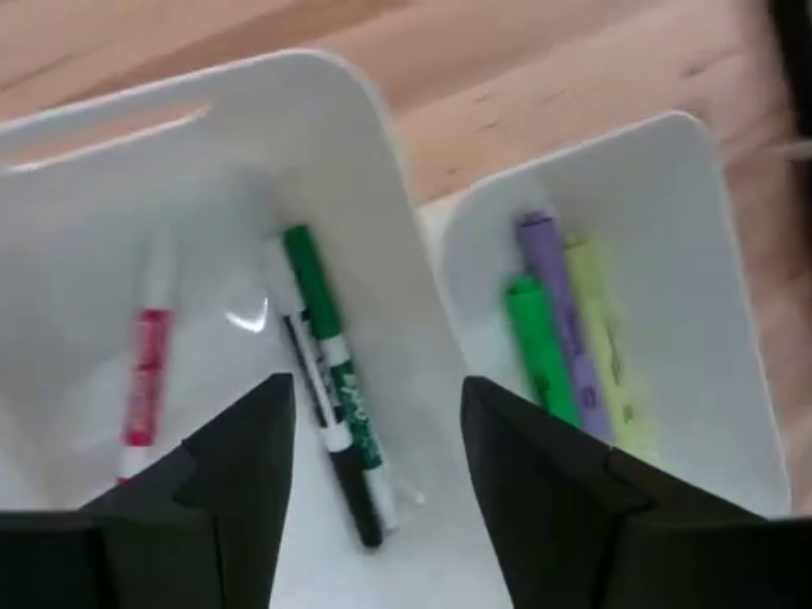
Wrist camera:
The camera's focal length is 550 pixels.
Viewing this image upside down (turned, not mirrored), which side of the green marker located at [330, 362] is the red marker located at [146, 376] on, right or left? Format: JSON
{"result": "right"}

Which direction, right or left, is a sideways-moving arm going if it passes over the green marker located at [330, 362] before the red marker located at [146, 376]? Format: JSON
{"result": "left"}

